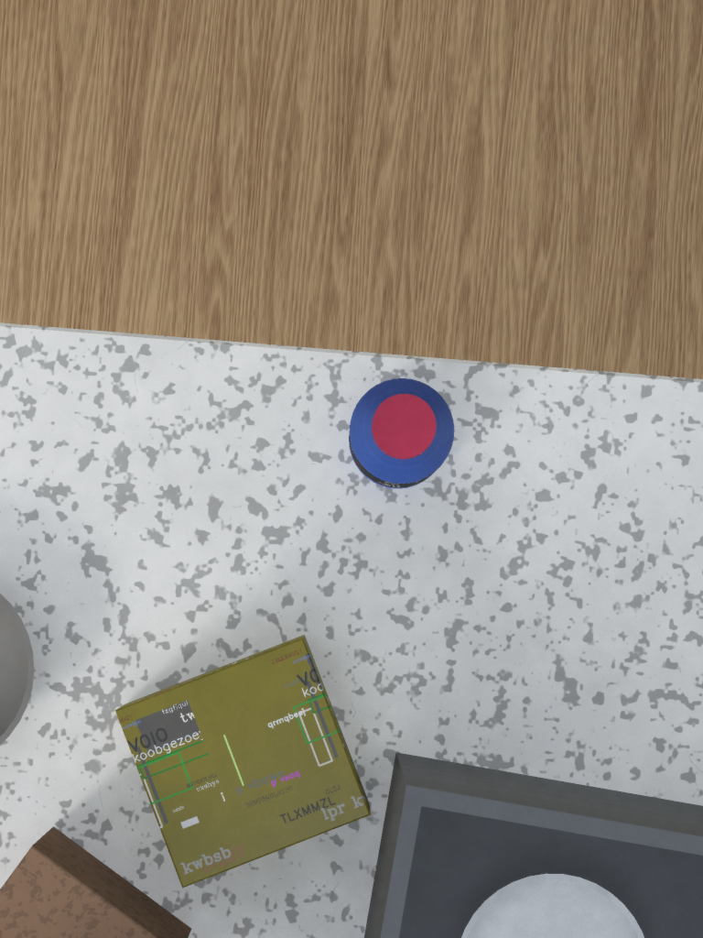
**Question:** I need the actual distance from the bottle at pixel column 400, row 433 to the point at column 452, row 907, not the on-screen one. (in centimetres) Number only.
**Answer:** 26.0

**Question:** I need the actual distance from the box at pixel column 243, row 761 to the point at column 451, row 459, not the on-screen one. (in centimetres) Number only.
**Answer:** 19.1

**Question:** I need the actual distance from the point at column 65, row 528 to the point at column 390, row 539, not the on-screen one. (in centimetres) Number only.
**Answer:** 16.8

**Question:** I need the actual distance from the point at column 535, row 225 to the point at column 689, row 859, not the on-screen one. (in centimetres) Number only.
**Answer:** 77.0

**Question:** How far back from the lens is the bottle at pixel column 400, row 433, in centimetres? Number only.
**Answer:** 100.5

